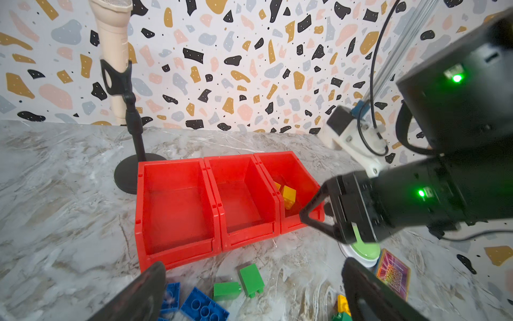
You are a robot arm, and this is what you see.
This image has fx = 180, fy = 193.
Prompt: From the fingertips, how far forward (along the gripper axis) is the containers at pixel column 175, row 211?
Response: Around 9.3 inches.

Prompt: How far laterally do the gripper fingers have to travel to be aligned with the containers at pixel column 175, row 211?
Response: Left by 6.2 inches.

